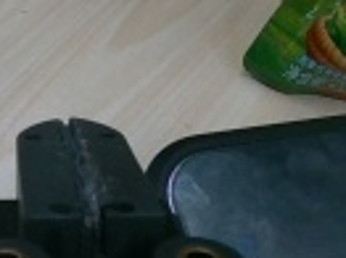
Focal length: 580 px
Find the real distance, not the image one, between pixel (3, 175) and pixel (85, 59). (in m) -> Approx. 0.07 meters
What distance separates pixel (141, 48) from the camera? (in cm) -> Approx. 27 centimeters
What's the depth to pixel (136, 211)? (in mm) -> Approx. 85 millimeters
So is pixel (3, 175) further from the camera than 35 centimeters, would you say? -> Nope
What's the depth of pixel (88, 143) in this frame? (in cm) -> Approx. 11 centimeters
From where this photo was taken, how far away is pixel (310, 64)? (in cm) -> Approx. 25 centimeters
